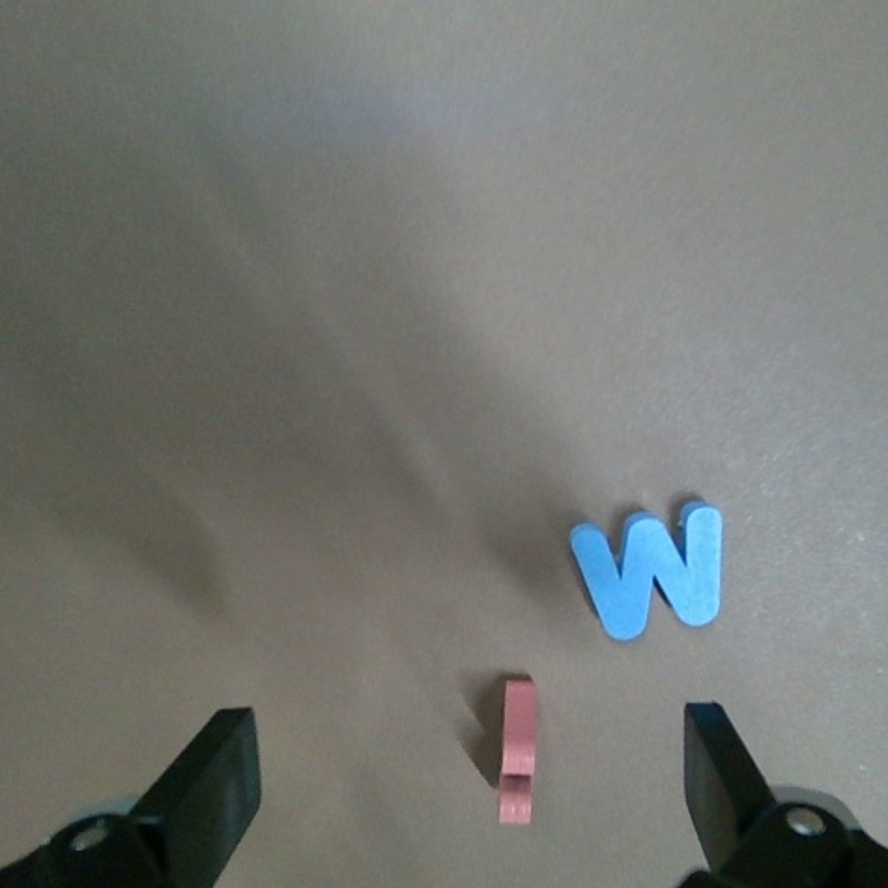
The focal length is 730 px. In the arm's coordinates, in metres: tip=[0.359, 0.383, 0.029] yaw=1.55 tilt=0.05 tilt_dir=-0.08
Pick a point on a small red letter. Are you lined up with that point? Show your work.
Small red letter: at (516, 748)
Spot straight below the gripper: (479, 646)
Gap right in the picture: about 0.009 m
Gap up in the picture: about -0.024 m
Picture right, in the arm's axes = (cos(yaw), sin(yaw)) = (cos(1.55), sin(1.55)) = (0.021, 1.000)
Picture up, in the arm's axes = (-sin(yaw), cos(yaw)) = (-1.000, 0.021)
Move = gap right * picture right + gap up * picture up = 0.009 * (0.021, 1.000) + (-0.024) * (-1.000, 0.021) = (0.024, 0.008) m
New position = tip + move = (0.359, 0.383) + (0.024, 0.008) = (0.383, 0.391) m
Distance to move = sqrt(0.024^2 + 0.008^2) = 0.025 m
Lined up (within 0.02 m)? 0.025 >= 0.02, so no
